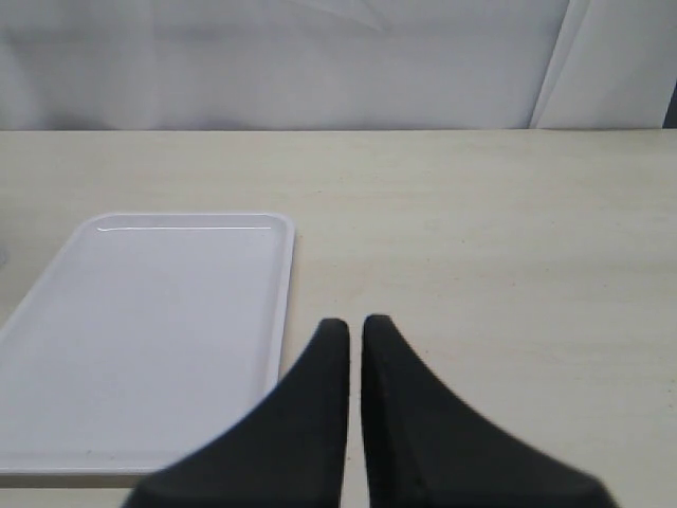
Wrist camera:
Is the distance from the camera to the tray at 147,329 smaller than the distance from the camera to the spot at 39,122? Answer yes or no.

Yes.

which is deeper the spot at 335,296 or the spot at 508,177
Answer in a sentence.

That's the spot at 508,177.

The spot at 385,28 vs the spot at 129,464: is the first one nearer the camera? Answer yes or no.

No.

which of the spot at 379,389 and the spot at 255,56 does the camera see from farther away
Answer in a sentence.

The farther one is the spot at 255,56.

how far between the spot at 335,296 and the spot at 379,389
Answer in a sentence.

My estimate is 11.7 inches.

